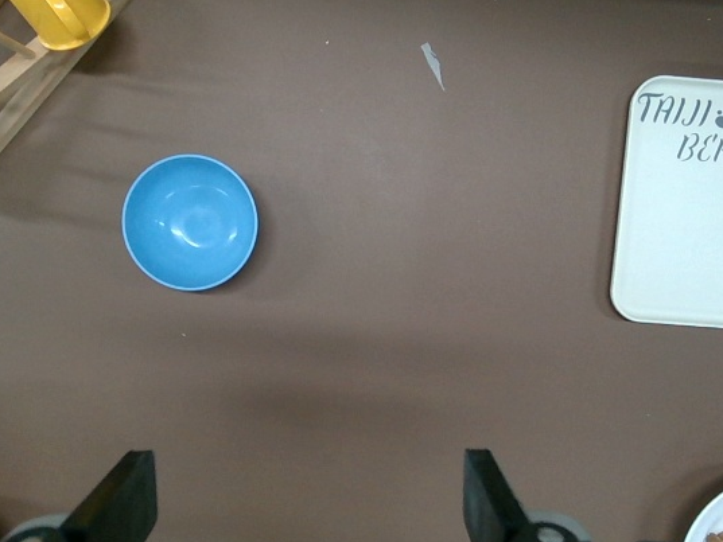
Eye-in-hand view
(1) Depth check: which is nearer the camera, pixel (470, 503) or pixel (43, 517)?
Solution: pixel (470, 503)
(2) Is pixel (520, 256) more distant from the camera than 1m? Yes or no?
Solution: no
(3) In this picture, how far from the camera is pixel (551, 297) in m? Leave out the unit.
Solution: 0.58
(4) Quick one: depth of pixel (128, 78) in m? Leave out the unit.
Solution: 0.55
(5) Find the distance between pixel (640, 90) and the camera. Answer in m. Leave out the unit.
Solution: 0.56
